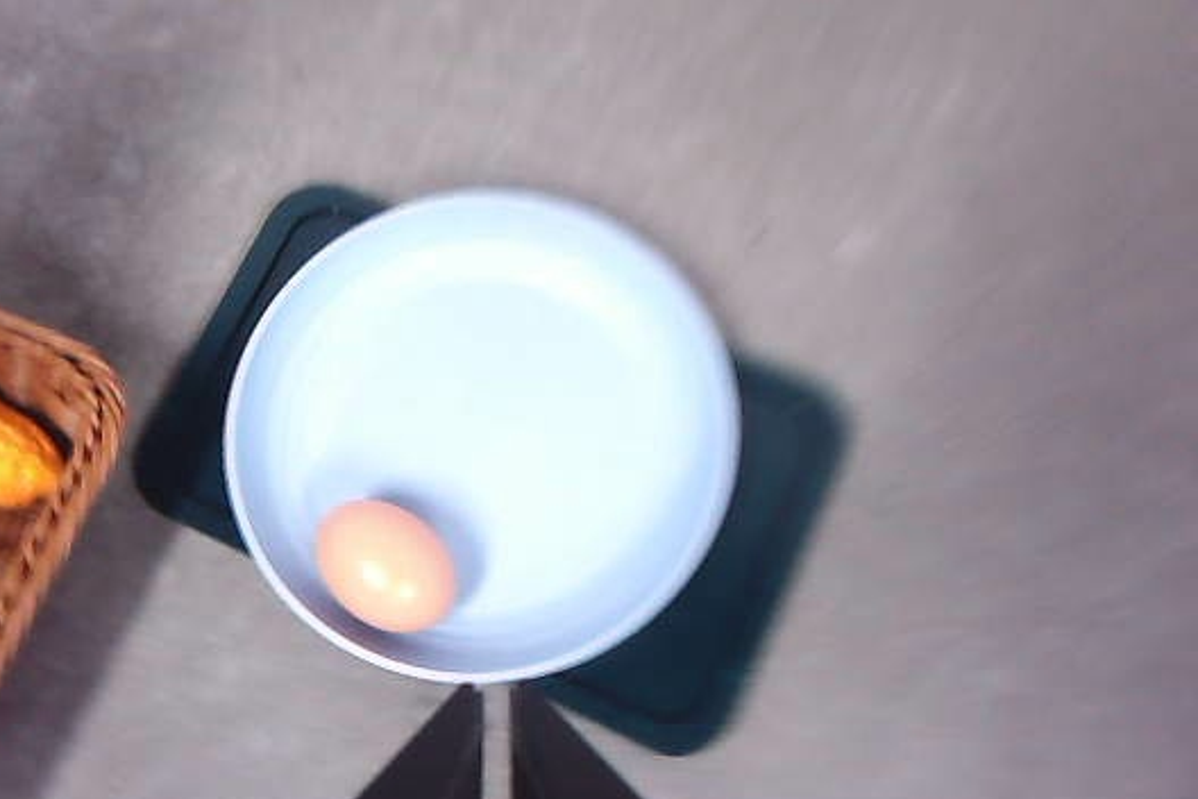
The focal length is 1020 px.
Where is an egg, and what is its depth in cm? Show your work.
Pixel: (389, 570)
Endpoints: (318, 566), (452, 566)
Span in the image = 452 - 318 = 134 px
Actual span ≈ 5.0 cm
Depth = focal length · actual span / span in the image = 1020 · 5.0 / 134 = 38.1 cm
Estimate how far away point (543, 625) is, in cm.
39.9
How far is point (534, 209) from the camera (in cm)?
42.3
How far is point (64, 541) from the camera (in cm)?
36.6
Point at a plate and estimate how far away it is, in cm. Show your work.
Pixel: (488, 362)
Endpoints: (225, 435), (738, 435)
Span in the image = 738 - 225 = 513 px
Actual span ≈ 20.2 cm
Depth = focal length · actual span / span in the image = 1020 · 20.2 / 513 = 40.2 cm
